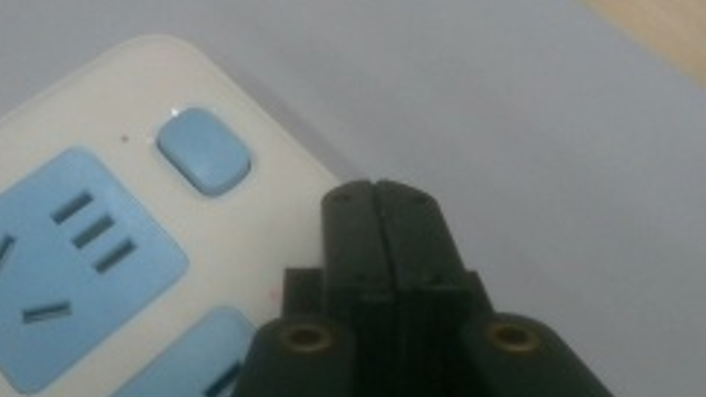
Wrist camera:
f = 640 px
The physical width of the blue button seen at (202, 150) comes out to 12 mm.
The camera sees the blue button seen at (202, 150) at a depth of 122 mm.
